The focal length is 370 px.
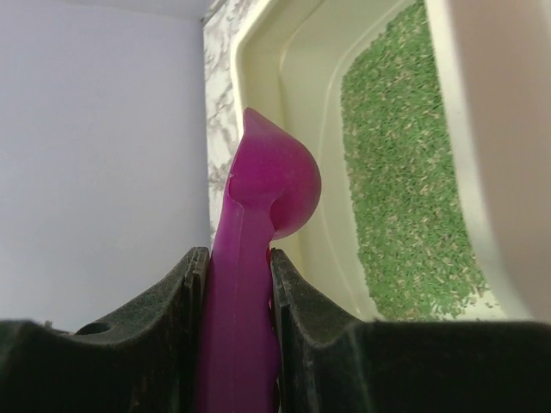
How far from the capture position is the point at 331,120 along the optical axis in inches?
17.15

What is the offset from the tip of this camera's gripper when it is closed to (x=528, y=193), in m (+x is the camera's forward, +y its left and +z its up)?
(0.017, -0.122, 0.026)

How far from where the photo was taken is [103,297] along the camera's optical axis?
0.848 metres

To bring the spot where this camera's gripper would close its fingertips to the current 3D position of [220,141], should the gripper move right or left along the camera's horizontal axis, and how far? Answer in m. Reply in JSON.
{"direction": "left", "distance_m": 0.105}

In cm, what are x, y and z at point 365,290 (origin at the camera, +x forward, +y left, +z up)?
(42.0, -9.9, -9.3)

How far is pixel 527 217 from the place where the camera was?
0.536 ft

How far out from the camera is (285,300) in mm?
91

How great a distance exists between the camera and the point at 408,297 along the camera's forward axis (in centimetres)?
37.0

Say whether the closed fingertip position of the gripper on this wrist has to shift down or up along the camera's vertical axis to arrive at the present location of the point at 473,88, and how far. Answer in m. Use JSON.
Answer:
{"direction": "up", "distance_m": 0.070}

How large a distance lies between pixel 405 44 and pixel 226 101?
0.471 metres

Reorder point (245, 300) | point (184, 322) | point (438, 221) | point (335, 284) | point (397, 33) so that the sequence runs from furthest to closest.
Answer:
point (335, 284), point (397, 33), point (438, 221), point (245, 300), point (184, 322)

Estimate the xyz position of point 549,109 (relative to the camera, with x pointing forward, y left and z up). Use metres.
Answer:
(0.176, -0.124, 0.044)

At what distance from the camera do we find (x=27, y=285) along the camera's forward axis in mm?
771

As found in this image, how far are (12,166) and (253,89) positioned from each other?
2.110 ft

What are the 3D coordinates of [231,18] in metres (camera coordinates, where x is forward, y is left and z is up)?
(0.716, 0.086, 0.363)

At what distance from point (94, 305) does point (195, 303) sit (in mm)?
866

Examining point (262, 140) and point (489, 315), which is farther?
point (489, 315)

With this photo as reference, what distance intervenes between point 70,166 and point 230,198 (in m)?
0.773

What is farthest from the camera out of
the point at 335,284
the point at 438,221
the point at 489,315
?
the point at 335,284

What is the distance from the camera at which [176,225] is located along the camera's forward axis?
3.009 feet

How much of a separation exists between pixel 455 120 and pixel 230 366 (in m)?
0.138

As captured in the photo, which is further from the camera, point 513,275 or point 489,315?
point 489,315

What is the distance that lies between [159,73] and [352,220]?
2.175 ft

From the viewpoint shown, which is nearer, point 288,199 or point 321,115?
point 288,199

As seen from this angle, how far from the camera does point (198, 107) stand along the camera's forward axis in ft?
3.025

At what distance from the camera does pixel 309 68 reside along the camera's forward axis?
417 mm

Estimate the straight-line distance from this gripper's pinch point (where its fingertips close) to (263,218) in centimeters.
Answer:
1.8
